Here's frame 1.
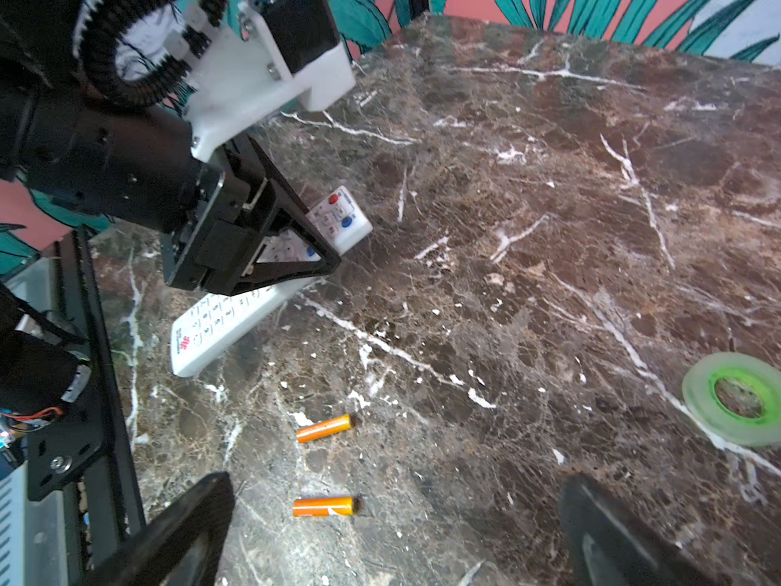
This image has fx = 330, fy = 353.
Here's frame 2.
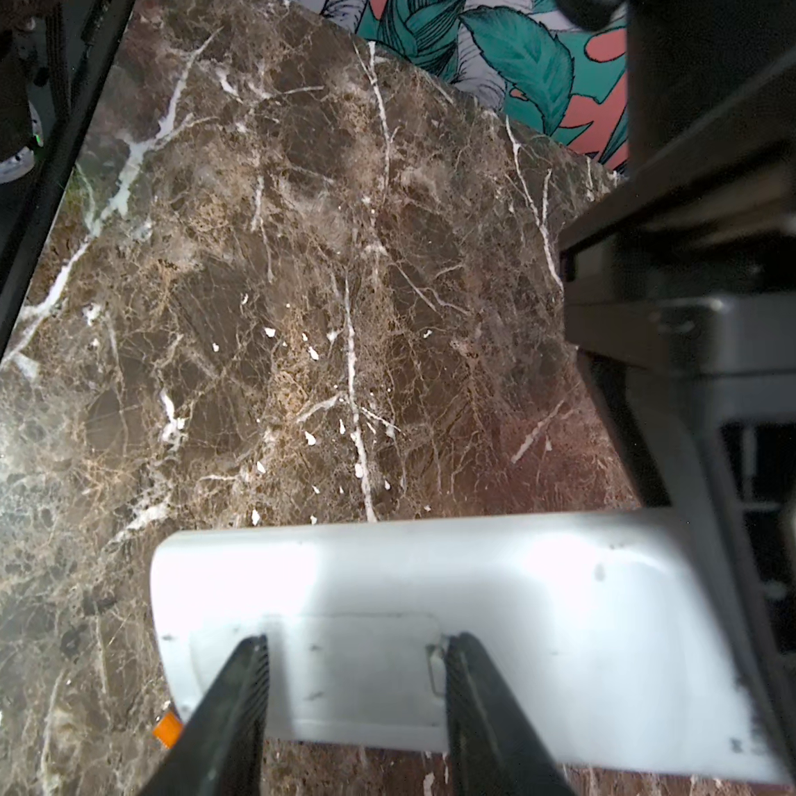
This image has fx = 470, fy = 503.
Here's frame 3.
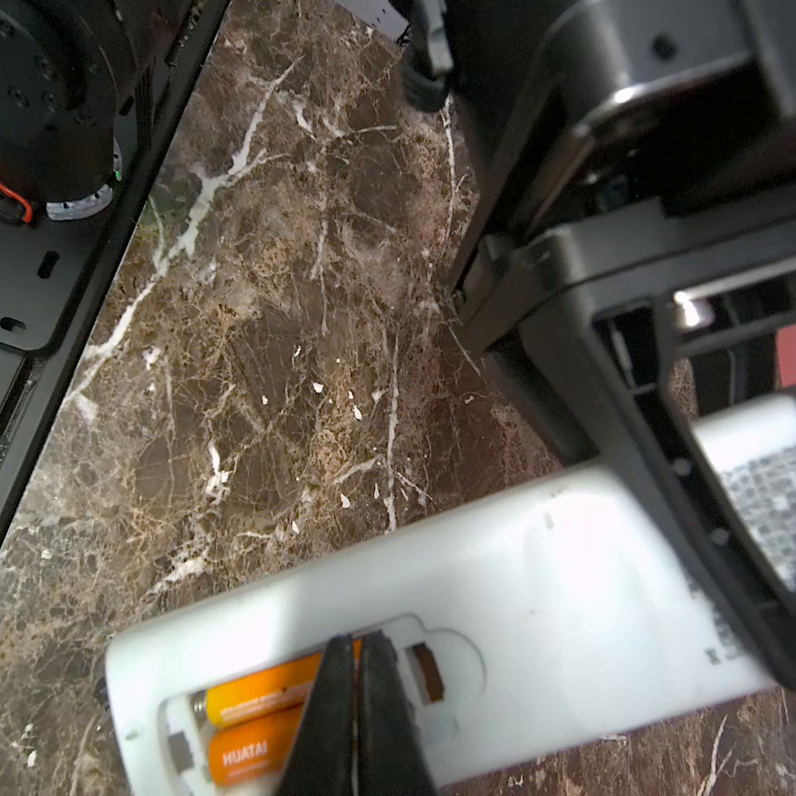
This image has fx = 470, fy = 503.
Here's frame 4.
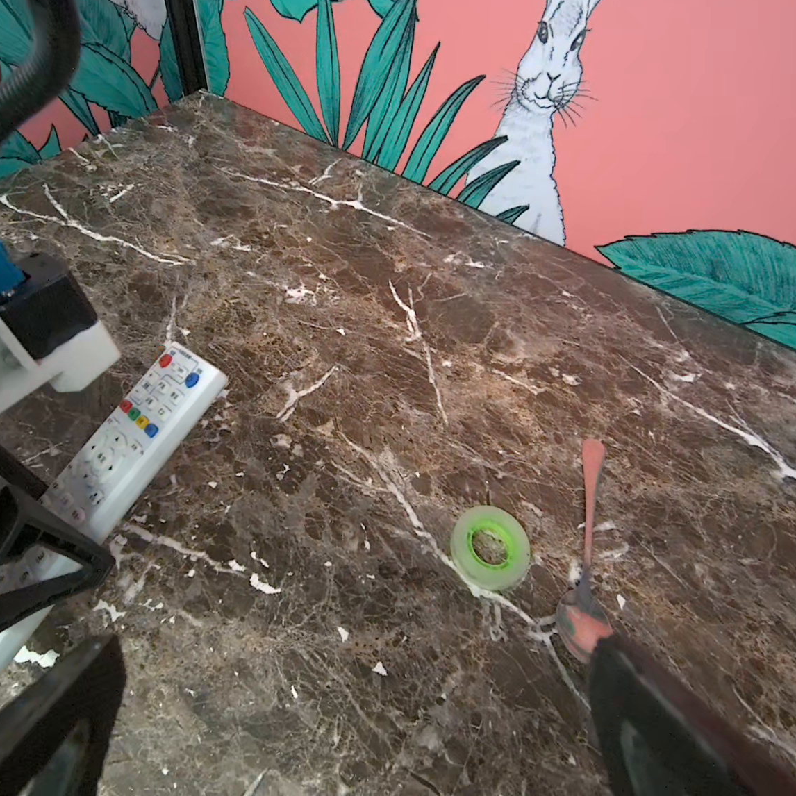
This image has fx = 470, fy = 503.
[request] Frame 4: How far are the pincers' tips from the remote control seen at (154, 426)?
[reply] Close to 18.9 centimetres.
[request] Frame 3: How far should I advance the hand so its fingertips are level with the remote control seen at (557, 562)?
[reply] It's 0.7 centimetres.
